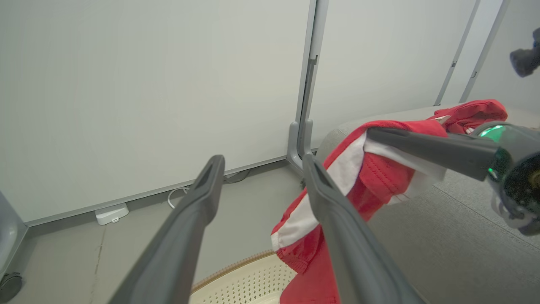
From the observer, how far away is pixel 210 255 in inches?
23.43

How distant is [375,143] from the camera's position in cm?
16.0

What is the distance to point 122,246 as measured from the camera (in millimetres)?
601

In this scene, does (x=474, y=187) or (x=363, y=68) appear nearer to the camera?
(x=474, y=187)

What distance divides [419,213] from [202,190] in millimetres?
456

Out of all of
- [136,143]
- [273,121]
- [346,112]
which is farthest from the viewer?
[346,112]

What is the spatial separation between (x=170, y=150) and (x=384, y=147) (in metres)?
0.661

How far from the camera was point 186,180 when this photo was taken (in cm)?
75.0

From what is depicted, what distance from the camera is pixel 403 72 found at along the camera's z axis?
1.053 m

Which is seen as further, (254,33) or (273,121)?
(273,121)

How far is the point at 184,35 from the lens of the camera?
54.7cm

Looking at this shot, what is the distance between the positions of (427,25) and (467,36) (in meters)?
0.387

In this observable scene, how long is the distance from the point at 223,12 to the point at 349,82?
1.968ft

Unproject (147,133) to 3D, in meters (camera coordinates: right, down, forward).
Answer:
(-0.368, -0.035, 0.613)

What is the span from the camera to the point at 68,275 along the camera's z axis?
515 millimetres

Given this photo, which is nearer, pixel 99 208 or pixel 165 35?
pixel 165 35

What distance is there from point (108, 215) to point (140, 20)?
0.609 metres

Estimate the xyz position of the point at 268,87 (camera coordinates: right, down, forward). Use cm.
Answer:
(-0.6, -20.6, 73.8)

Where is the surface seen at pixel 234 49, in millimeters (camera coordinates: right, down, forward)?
(-106, -290, 626)

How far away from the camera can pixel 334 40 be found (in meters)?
0.778

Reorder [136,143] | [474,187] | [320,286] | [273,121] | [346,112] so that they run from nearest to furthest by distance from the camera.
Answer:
1. [320,286]
2. [474,187]
3. [136,143]
4. [273,121]
5. [346,112]

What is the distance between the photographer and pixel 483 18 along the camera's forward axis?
1.029 metres

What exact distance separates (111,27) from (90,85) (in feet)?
0.495
